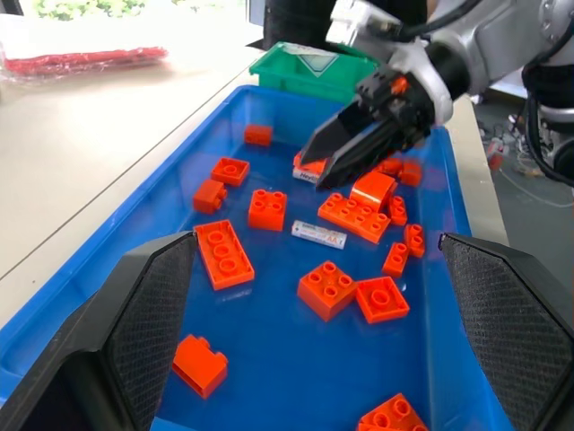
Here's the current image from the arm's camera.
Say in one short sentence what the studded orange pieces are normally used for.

They are toy bricks that are clicked together to build things.

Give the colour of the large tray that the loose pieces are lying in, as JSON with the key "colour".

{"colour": "blue"}

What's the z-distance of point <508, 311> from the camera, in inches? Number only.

2.8

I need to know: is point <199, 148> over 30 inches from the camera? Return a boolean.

False

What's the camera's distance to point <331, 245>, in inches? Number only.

11.2

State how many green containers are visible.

One green container

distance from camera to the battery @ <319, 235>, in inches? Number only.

11.2

